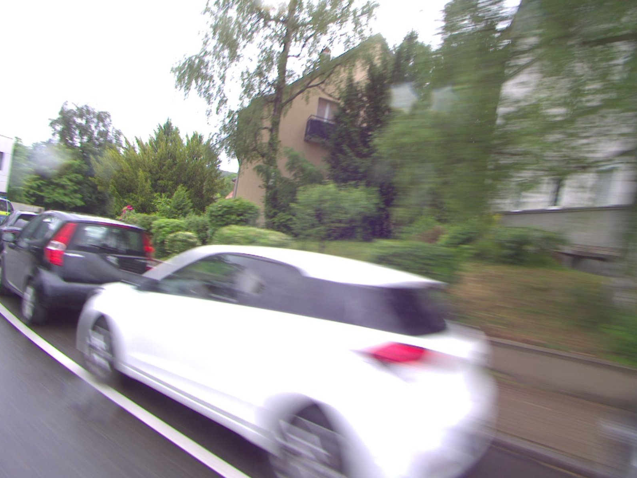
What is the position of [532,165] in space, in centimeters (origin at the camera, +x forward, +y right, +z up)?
(489, 272, 90)

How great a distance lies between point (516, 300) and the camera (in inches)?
259

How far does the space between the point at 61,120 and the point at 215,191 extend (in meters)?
37.5

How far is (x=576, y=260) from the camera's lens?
11.2m

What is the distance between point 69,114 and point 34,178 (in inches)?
389

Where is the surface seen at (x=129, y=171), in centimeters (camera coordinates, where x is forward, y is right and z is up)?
(2438, -1134, 389)

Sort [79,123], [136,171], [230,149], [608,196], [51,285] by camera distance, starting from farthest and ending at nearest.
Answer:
[79,123] → [136,171] → [230,149] → [608,196] → [51,285]

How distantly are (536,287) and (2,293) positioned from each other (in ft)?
31.3

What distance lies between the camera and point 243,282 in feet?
9.51

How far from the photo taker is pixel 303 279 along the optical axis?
263cm

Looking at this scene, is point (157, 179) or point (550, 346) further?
point (157, 179)

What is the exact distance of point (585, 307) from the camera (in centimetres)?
577

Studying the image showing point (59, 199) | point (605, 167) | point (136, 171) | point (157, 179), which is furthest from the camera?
point (59, 199)

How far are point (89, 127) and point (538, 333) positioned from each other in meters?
61.5

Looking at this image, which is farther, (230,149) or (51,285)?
(230,149)

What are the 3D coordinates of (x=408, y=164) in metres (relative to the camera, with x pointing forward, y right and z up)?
(5.54, 1.28, 1.01)

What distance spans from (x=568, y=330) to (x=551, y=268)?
2995 millimetres

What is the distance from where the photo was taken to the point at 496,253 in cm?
868

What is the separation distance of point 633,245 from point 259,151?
16.2 metres

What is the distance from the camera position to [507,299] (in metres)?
6.65

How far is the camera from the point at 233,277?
301cm

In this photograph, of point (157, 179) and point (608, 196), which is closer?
point (608, 196)

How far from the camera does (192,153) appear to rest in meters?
26.8
